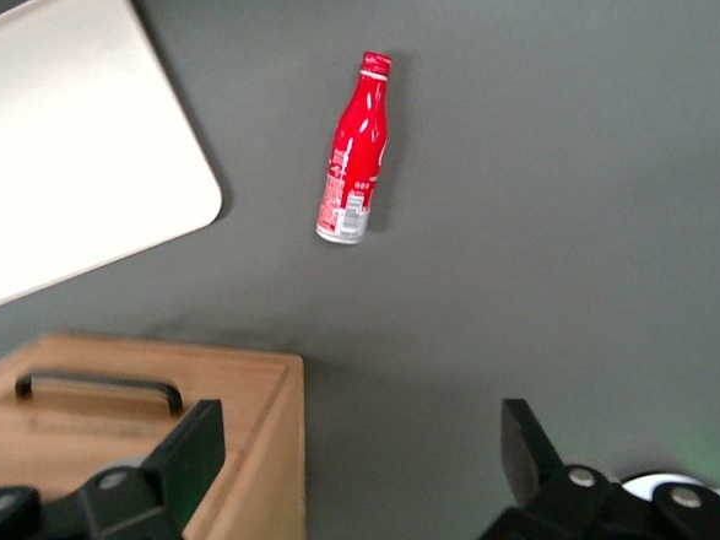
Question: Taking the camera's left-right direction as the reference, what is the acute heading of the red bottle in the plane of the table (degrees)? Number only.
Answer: 77

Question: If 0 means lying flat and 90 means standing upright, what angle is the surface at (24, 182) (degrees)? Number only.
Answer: 1

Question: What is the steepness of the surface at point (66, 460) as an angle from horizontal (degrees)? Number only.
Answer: 85

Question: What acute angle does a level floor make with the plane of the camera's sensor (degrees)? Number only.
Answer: 22

